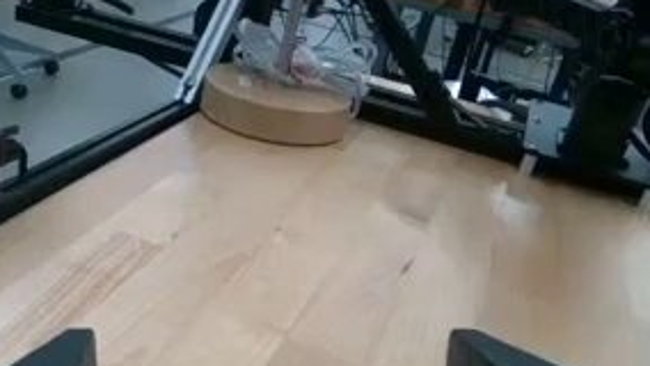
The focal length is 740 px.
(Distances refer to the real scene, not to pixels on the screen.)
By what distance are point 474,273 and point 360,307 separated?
0.108 m

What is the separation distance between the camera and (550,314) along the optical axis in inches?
19.19

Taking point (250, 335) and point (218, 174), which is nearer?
point (250, 335)

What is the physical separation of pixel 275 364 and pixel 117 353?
0.258 ft

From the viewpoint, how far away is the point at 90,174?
0.526 m

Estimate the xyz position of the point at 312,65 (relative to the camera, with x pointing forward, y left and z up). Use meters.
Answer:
(0.713, 0.014, 0.110)

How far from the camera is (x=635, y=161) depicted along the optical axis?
2.423 ft

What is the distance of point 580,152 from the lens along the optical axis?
0.730 meters

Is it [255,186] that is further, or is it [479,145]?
[479,145]

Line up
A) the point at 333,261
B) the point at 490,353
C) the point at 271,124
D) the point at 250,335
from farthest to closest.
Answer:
the point at 271,124 > the point at 333,261 > the point at 250,335 > the point at 490,353

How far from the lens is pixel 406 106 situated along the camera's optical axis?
0.781 metres

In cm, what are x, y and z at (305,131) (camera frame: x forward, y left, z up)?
(66.1, 1.9, 4.5)

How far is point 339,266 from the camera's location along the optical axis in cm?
48.0

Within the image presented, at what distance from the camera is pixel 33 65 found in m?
3.105

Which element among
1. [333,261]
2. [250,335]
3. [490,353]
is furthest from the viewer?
[333,261]

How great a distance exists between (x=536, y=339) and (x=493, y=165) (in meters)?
0.302

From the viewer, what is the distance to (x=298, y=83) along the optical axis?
0.706 m

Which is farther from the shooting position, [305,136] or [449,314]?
[305,136]

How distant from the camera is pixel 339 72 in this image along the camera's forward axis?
2.390 ft

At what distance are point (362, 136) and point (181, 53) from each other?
234 millimetres

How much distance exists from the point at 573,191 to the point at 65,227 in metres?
0.477

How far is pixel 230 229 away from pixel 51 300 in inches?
5.83

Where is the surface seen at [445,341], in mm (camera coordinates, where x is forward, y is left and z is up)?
(428, -66, -90)
